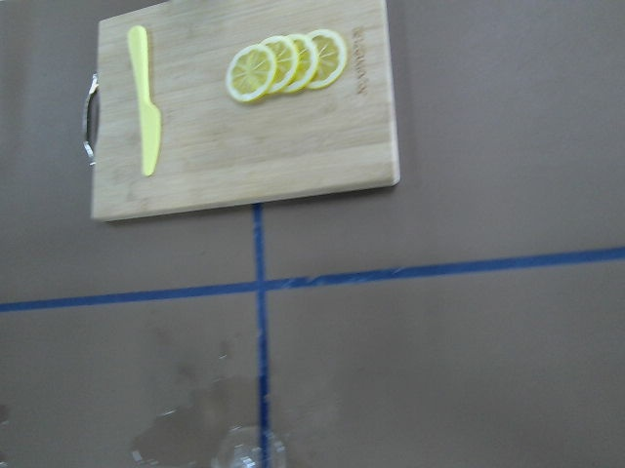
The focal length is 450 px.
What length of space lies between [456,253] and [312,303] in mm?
140

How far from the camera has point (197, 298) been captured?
462 mm

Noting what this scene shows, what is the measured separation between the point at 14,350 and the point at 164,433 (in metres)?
0.22

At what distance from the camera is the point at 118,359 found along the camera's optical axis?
1.565 ft

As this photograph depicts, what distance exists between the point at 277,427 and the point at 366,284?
15.7cm

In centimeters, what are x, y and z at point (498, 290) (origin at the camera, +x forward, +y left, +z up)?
(38.4, -15.7, -4.9)

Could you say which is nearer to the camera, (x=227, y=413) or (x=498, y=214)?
(x=498, y=214)

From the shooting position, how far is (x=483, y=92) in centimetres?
41.2

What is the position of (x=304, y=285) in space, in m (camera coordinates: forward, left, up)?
(0.433, 0.009, -0.051)

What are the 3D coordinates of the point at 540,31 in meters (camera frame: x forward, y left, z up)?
(0.405, -0.204, 0.181)

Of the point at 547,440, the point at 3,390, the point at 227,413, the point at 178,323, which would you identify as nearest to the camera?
the point at 547,440

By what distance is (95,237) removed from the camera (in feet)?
1.67

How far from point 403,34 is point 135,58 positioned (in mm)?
292

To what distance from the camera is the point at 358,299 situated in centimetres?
41.6

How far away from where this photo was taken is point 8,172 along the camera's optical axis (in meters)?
0.56

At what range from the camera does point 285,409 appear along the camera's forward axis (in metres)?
0.42

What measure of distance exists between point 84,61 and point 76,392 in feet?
1.27

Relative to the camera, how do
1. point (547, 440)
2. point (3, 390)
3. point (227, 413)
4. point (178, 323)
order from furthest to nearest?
1. point (3, 390)
2. point (178, 323)
3. point (227, 413)
4. point (547, 440)

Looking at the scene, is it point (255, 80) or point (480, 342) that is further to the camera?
point (255, 80)

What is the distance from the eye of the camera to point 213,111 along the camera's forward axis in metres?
0.47

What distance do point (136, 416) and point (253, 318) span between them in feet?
0.53

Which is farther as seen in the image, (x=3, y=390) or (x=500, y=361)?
(x=3, y=390)

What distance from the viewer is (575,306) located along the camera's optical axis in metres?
0.37
